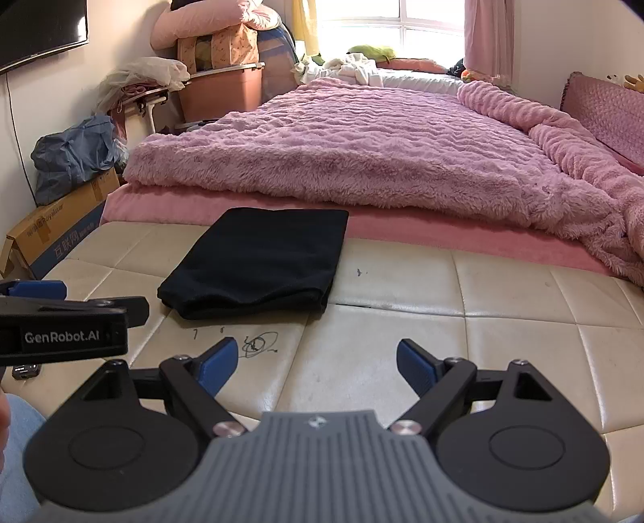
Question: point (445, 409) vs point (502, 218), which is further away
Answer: point (502, 218)

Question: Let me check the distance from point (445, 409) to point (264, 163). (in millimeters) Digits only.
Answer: 567

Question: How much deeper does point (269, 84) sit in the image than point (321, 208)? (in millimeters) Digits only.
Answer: 1369

